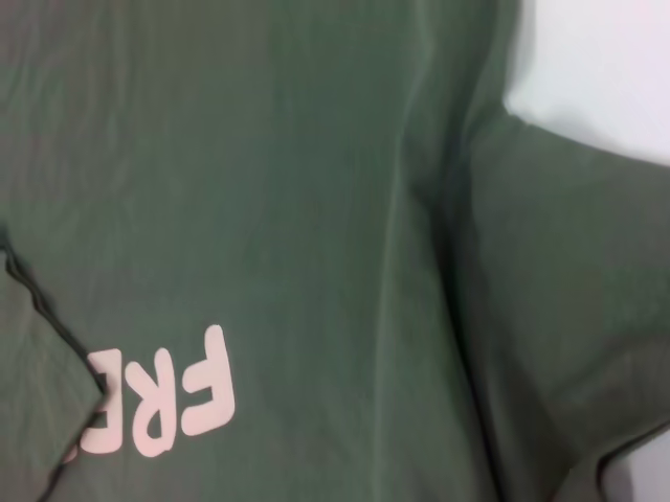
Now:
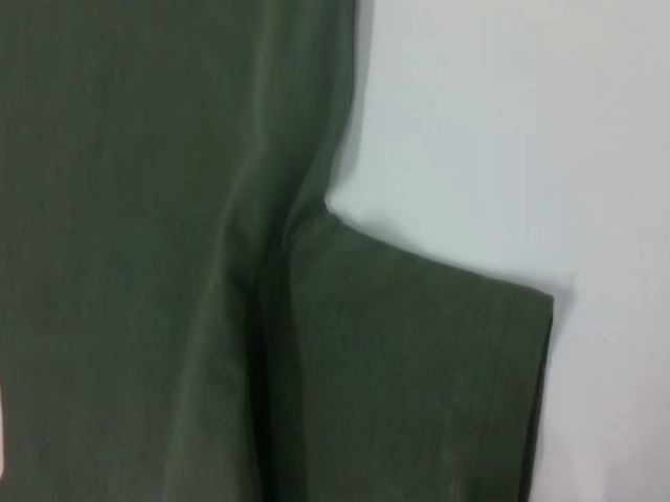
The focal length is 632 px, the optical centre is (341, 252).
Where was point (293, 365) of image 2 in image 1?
[487, 273]
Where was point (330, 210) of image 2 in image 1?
[509, 112]
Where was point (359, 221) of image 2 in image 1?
[542, 117]
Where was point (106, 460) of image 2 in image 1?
[318, 383]
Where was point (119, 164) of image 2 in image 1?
[297, 112]
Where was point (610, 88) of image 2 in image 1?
out of view
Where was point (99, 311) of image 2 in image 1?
[296, 249]
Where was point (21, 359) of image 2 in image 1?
[235, 301]
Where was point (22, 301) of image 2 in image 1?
[229, 251]
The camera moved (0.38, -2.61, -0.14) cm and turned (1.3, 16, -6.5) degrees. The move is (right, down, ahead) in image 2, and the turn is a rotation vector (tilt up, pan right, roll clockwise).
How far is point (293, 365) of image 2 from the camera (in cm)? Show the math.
Match in image 1: (487, 273)
Lens distortion: small
With the camera's turn undone = (487, 273) rotated by (-1.3, -16, 6.5) degrees = (304, 293)
Parallax in y = 293 − 365 = -72 px
Pixels from centre = 293 − 252 = 41 px
Depth = (focal length × move down − pixels from centre × move ahead) / parallax = (632 × (-2.61) − 41 × (-0.14)) / (-72) = (-1649.52 − (-5.74)) / (-72) = -1643.78 / (-72) = 22.8 cm
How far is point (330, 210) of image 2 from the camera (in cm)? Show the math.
Match in image 1: (509, 112)
Lens distortion: small
With the camera's turn undone = (509, 112) rotated by (-1.3, -16, 6.5) degrees = (342, 141)
Parallax in y = 141 − 210 = -69 px
Pixels from centre = 141 − 252 = -111 px
Depth = (focal length × move down − pixels from centre × move ahead) / parallax = (632 × (-2.61) − (-111) × (-0.14)) / (-69) = (-1649.52 − 15.54) / (-69) = -1665.06 / (-69) = 24.1 cm
